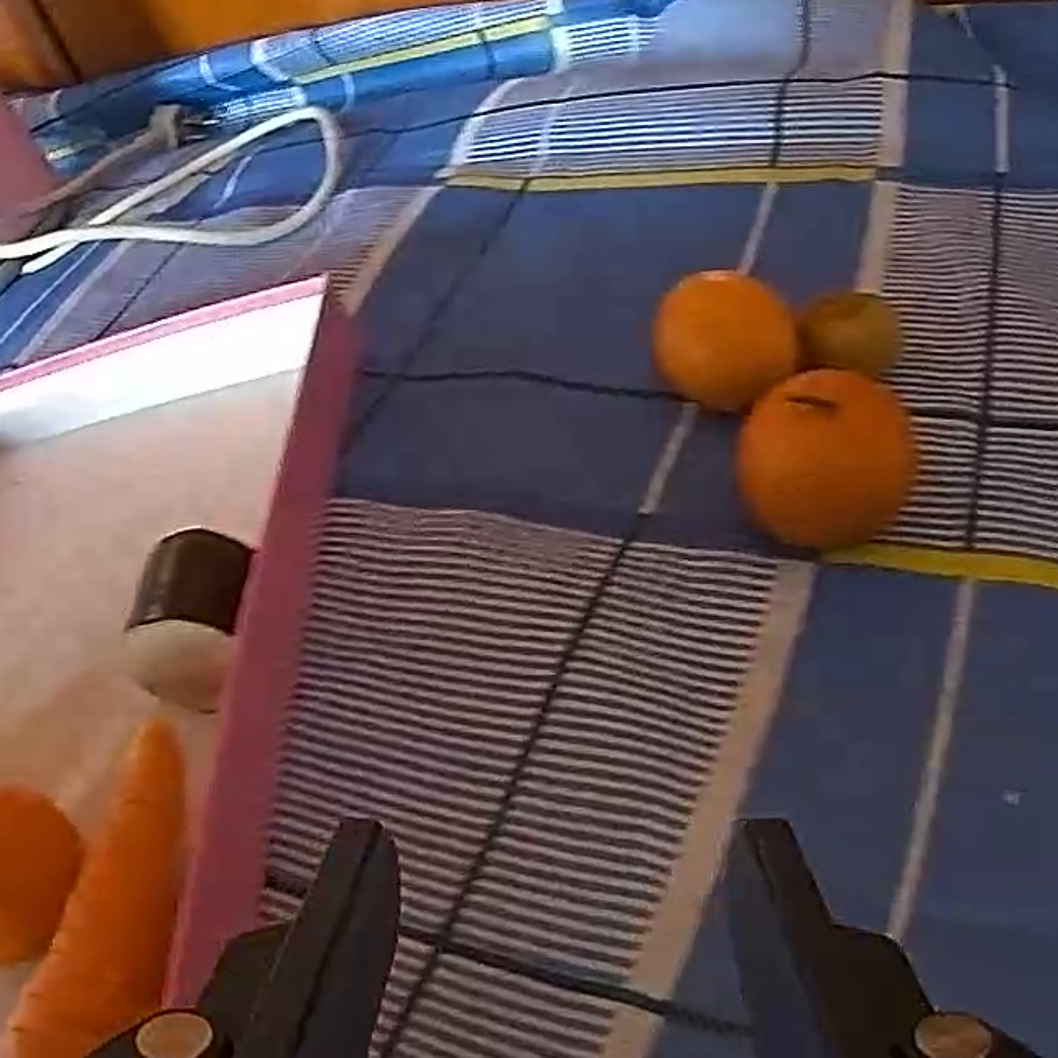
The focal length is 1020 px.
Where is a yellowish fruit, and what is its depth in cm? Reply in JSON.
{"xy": [724, 328], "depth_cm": 24.2}
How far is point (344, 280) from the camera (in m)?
0.347
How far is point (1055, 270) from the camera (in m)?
0.258
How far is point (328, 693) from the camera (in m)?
0.229
